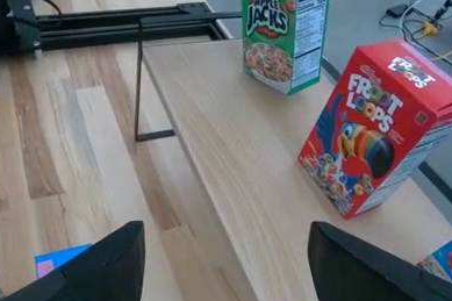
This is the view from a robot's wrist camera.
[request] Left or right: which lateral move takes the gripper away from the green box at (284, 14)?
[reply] left
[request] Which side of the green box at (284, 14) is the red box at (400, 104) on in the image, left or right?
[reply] right
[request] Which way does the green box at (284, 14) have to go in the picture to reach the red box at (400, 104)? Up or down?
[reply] down
